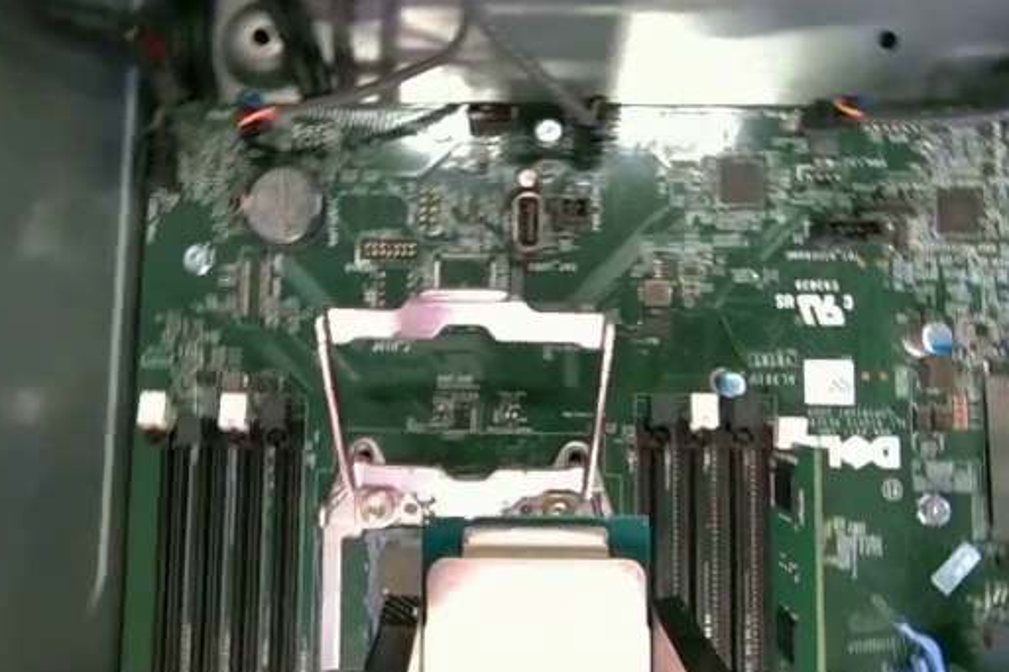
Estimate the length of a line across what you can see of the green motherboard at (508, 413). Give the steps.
True size ≈ 21.7 cm
Opposite edges: (140, 400), (989, 431)
Size in the image = √((989 − 140)² + (431 − 400)²) = 850 px
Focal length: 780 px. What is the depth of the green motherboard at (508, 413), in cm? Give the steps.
Distance from the camera = focal length × true size ÷ size in the image = 780 × 21.7 ÷ 850 = 19.9 cm
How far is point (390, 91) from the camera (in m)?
0.226
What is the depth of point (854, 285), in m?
0.205
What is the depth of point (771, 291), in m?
0.206
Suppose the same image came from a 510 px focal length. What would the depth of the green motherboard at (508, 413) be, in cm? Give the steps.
Distance from the camera = focal length × true size ÷ size in the image = 510 × 21.7 ÷ 850 = 13.0 cm
